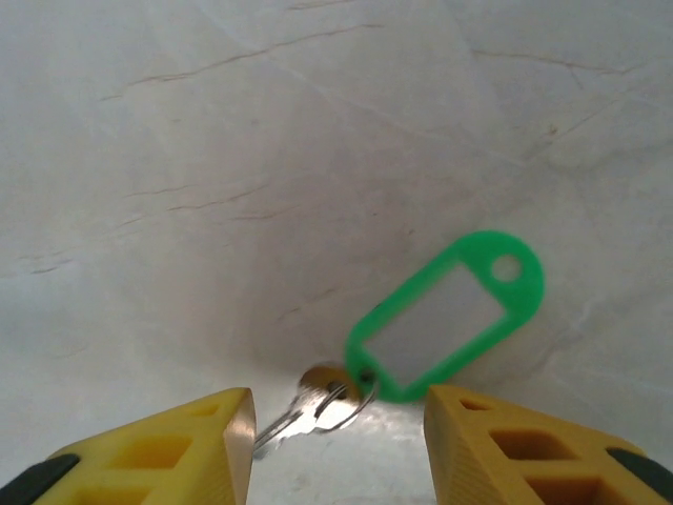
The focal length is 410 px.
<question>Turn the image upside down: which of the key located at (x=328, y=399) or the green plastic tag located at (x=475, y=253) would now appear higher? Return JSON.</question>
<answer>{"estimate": "the key"}</answer>
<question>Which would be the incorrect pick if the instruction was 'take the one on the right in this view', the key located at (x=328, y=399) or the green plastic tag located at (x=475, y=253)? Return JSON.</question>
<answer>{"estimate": "the key"}</answer>
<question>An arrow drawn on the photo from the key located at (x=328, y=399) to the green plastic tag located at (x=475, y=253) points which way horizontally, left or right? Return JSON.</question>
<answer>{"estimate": "right"}</answer>
